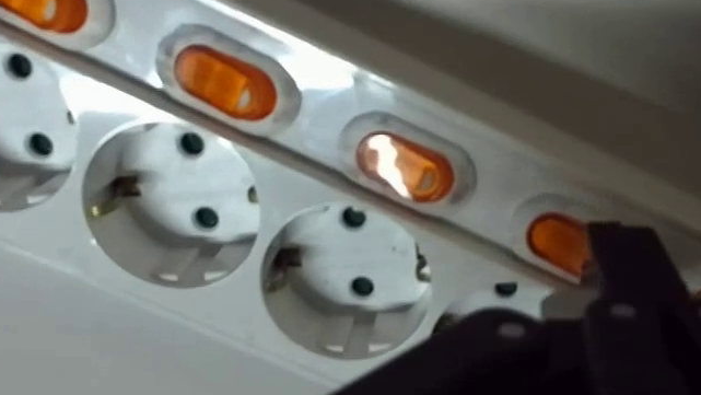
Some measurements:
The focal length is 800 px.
For this photo, is pixel 656,151 or pixel 639,207 closer to the camera?
pixel 639,207
Find out if pixel 57,10 is farther than 10 centimeters from the camera
Return a boolean.
True
Checking: how far is pixel 53,117 from my camera right now? Report lengths in cm. Leave out the unit.
20.2
Please tell me the depth of pixel 163,109 as seen from the camera. Report lengths in cm. Leave out the unit.
17.9
I need the actual distance from pixel 656,151 to pixel 57,10, not the on-screen one. Report lengths in cm. Leave out the unit.
14.4
How far off is pixel 163,109 from pixel 53,117? Report lengths in cm. Leave out the unit.
3.7
What's the distance to pixel 643,37 from the camera position? Report lengths in cm. Leave out the unit.
19.2
